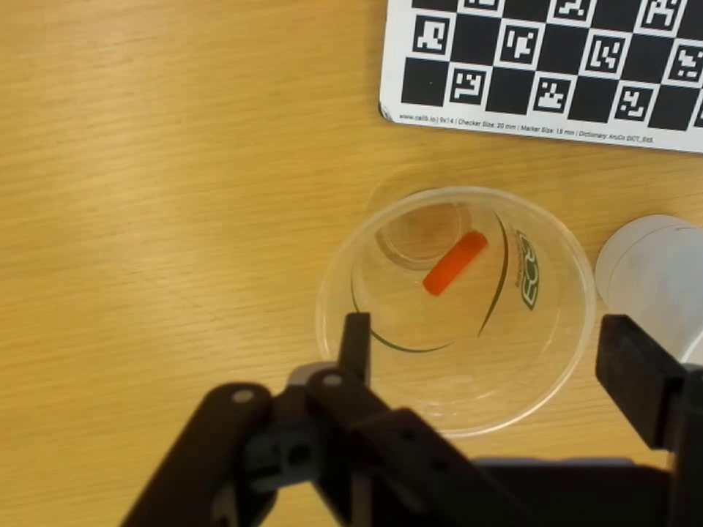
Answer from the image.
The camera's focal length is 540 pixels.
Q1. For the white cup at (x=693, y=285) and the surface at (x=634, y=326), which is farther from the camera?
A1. The white cup at (x=693, y=285).

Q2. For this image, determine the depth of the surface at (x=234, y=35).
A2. About 24.6 cm.

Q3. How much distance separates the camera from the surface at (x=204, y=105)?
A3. About 25.8 cm.

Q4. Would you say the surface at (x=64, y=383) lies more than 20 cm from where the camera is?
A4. Yep.

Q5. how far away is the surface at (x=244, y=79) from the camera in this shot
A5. About 25.3 cm.

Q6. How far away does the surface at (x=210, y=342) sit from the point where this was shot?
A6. About 30.6 cm.

